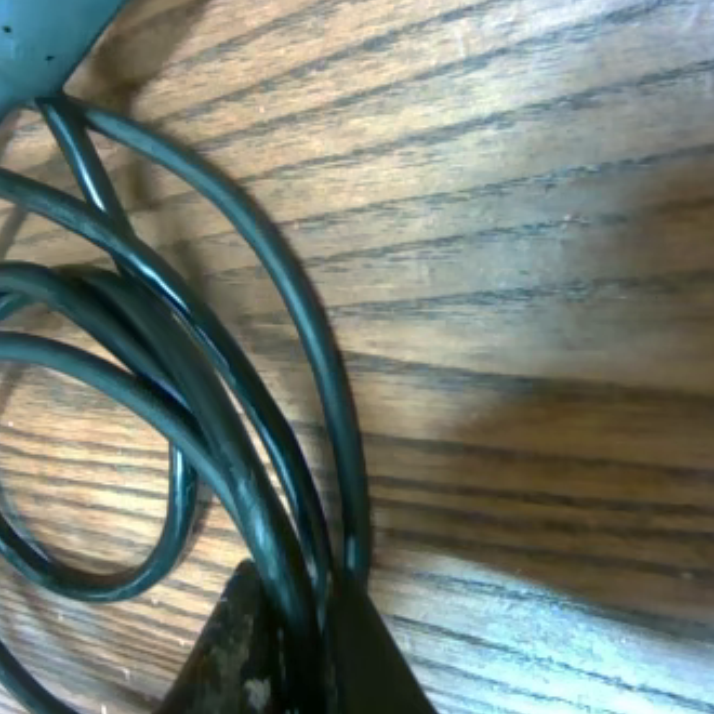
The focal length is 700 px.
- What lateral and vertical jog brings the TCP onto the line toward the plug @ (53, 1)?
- Left by 3.6 cm / up by 7.4 cm
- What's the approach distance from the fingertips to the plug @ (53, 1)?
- 3.4 cm
